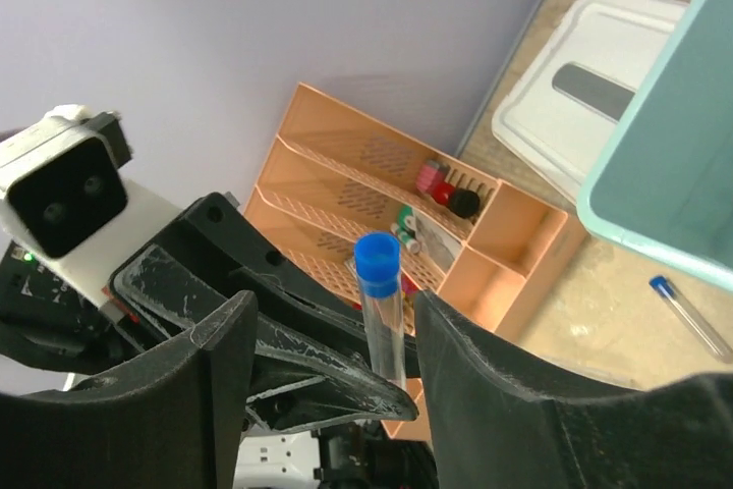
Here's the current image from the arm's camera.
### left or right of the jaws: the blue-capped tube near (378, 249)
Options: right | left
right

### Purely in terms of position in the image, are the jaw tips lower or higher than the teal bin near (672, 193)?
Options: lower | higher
lower

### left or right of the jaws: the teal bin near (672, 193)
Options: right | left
right

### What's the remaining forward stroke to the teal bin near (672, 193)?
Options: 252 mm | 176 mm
176 mm

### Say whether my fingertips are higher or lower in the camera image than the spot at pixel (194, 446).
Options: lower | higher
higher

